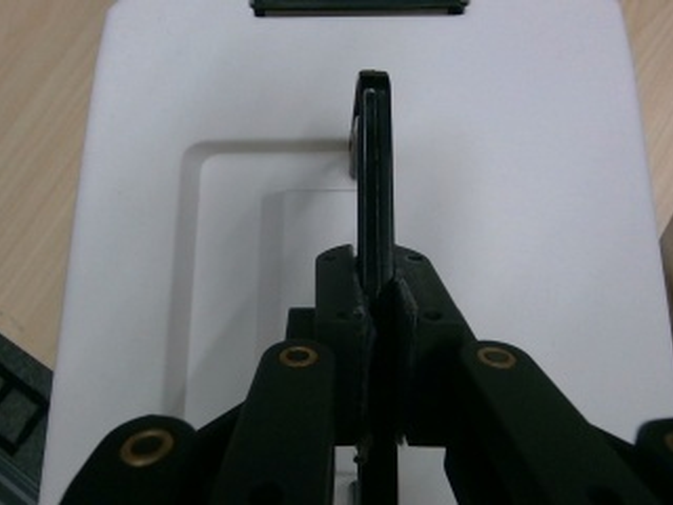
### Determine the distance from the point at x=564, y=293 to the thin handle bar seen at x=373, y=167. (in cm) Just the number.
10.8

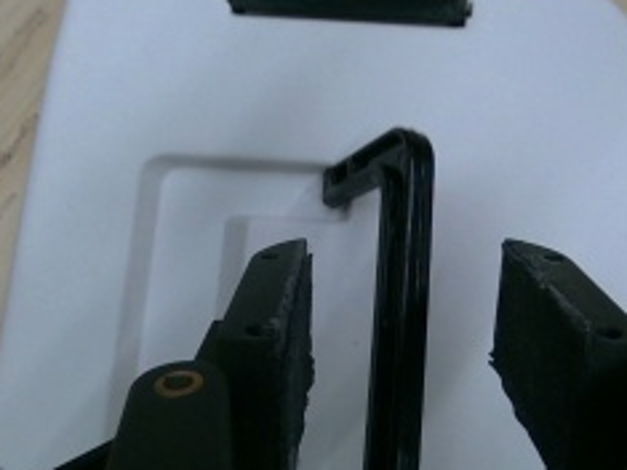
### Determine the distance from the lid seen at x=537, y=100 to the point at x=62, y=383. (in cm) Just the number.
15.1

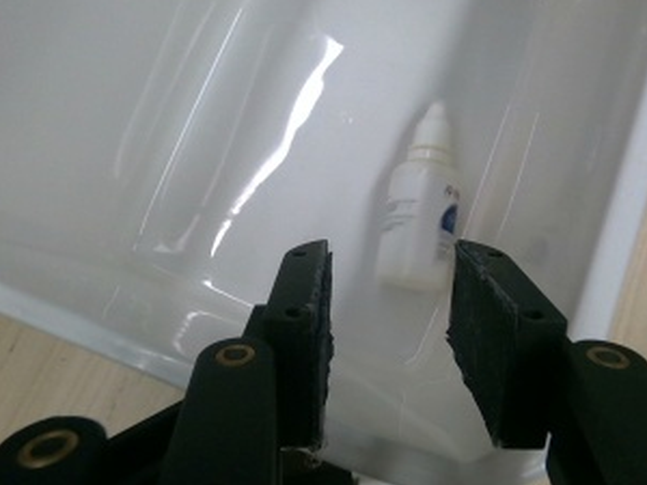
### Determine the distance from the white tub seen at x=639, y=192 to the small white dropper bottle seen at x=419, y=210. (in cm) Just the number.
12.0

